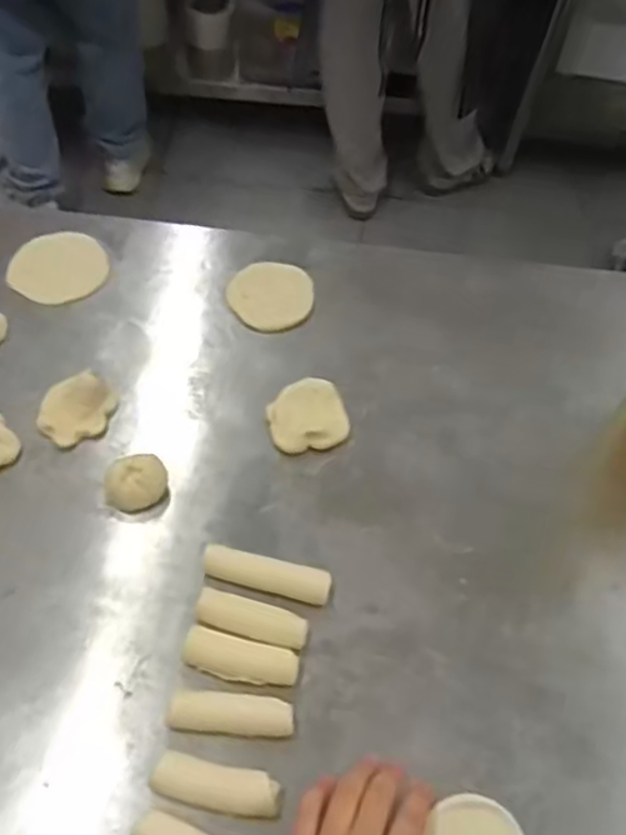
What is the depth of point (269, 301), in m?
0.774
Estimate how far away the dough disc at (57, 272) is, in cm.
79.4
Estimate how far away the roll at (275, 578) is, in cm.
59.5
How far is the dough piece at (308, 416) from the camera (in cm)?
68.4
